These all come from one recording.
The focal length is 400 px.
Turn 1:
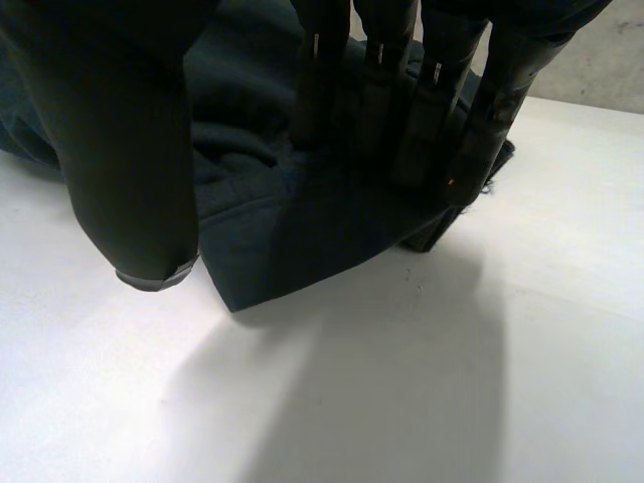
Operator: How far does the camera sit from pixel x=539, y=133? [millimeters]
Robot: 425 millimeters
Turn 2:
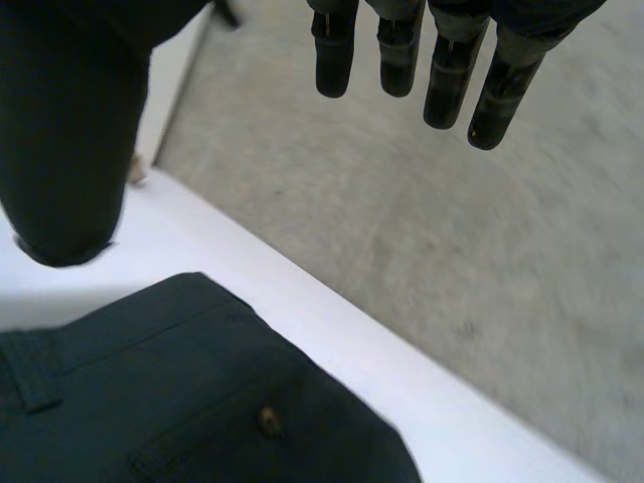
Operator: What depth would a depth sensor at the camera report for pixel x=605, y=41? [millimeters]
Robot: 514 millimeters
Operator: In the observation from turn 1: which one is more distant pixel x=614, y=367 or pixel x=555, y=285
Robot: pixel x=555, y=285
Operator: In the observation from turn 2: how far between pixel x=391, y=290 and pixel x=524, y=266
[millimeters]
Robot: 202 millimeters
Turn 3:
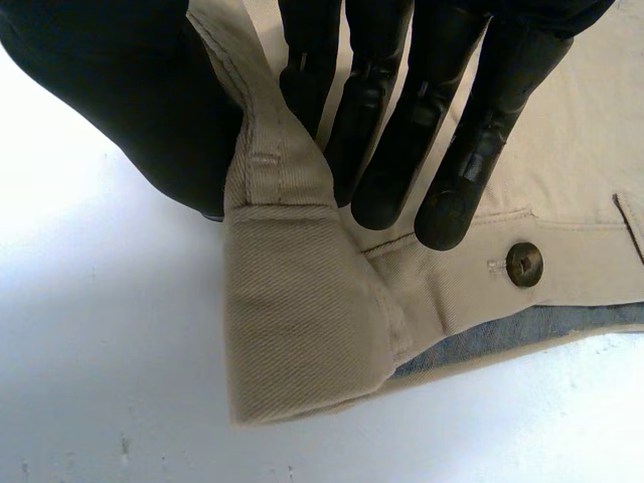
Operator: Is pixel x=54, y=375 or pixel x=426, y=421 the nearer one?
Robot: pixel x=54, y=375
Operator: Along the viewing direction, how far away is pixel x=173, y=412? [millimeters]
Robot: 114 millimeters
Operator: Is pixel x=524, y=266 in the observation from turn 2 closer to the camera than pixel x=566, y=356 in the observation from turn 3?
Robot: no
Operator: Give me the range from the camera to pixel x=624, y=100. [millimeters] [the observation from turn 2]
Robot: 504 millimeters
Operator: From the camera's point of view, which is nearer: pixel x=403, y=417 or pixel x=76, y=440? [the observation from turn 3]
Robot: pixel x=76, y=440
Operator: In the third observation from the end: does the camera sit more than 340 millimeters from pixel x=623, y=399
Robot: no
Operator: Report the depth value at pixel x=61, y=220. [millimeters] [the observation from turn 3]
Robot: 119 millimeters
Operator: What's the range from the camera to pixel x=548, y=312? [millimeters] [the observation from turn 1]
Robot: 178 millimeters
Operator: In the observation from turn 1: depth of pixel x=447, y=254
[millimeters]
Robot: 210 millimeters
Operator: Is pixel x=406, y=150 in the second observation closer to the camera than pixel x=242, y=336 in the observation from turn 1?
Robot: no
